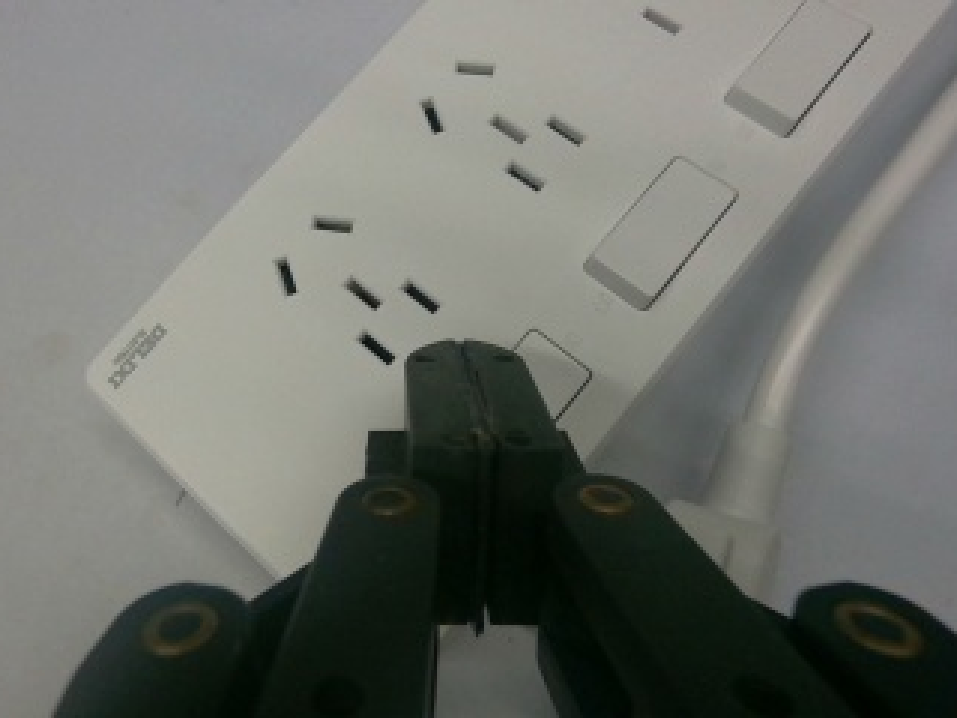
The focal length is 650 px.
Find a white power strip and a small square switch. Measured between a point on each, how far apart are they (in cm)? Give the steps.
White power strip: at (399, 225), depth ~ 12.7 cm
Small square switch: at (554, 366), depth ~ 11.6 cm
Gap in the image plane ~ 3.9 cm
Depth gap = 12.7 - 11.6 = 1.1 cm
Distance = sqrt(gap in the image plane**2 + depth gap**2) = sqrt(3.9**2 + 1.1**2) = 4.1 cm
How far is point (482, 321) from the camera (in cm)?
12.0
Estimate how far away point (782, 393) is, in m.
0.12
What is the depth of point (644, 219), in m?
0.12
